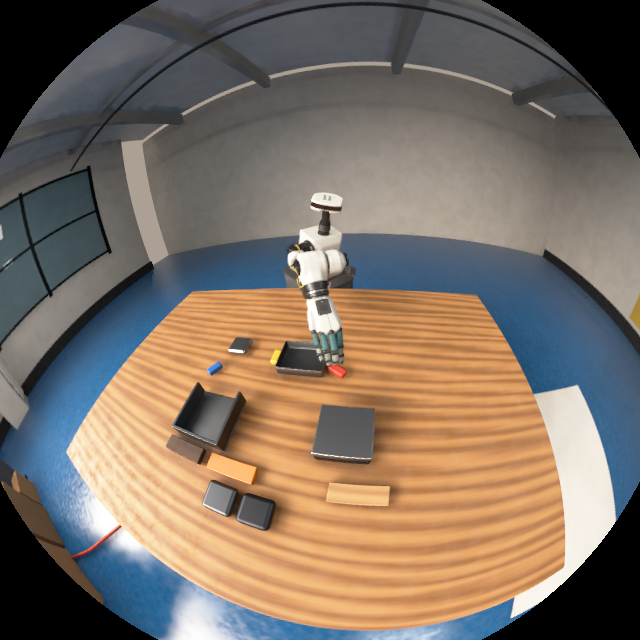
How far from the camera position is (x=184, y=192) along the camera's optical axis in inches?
184.41

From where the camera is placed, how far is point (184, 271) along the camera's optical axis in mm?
4171

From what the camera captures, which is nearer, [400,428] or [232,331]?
[400,428]

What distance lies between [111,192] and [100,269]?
209.2 cm

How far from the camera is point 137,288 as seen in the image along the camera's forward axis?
3.95 meters

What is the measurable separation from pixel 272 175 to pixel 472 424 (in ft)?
18.25

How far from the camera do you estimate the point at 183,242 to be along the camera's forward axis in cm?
573.8

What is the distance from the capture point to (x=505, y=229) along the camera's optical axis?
148.54 inches

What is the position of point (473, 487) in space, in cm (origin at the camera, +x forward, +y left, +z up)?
(31.7, -37.5, -40.9)

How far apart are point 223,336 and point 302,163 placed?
4.79 m

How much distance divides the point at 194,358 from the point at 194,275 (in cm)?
380.4

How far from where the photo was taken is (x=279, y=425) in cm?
54.5

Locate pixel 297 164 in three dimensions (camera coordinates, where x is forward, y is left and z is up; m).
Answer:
(4.037, 0.515, 3.556)

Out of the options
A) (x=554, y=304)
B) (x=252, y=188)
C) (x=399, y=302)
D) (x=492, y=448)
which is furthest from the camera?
(x=252, y=188)

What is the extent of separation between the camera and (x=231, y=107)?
3125 mm

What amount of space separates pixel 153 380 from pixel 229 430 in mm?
484

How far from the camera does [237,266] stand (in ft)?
12.53

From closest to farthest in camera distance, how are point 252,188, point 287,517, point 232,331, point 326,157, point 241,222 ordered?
1. point 287,517
2. point 232,331
3. point 326,157
4. point 252,188
5. point 241,222

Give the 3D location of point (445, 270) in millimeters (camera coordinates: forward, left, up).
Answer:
(2956, -1982, 782)

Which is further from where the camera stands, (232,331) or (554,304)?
(554,304)

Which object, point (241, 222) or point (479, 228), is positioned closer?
point (479, 228)

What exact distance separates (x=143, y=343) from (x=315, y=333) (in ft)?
3.38

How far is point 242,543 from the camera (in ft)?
0.90
